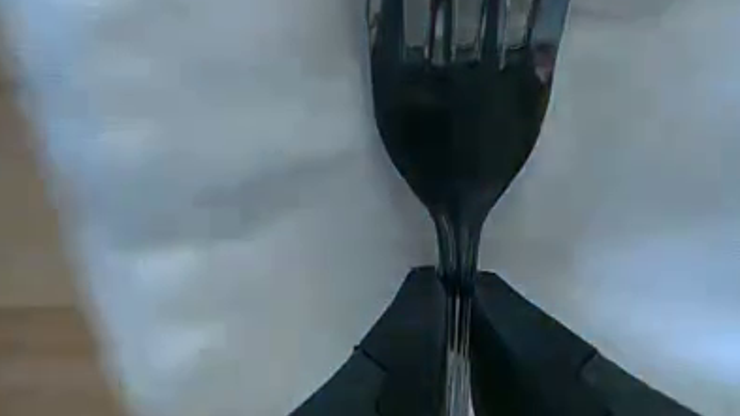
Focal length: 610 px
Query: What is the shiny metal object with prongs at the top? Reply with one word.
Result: Fork
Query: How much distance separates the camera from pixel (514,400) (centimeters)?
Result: approx. 6.9 cm
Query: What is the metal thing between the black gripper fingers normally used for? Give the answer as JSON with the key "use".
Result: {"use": "eating food"}
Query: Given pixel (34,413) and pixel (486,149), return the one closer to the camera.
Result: pixel (486,149)
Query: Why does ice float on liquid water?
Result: Ice floats because it is less dense than liquid water.
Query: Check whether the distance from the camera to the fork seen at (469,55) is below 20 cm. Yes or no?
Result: yes
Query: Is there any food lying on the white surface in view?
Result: No, there is no food to be seen on it.
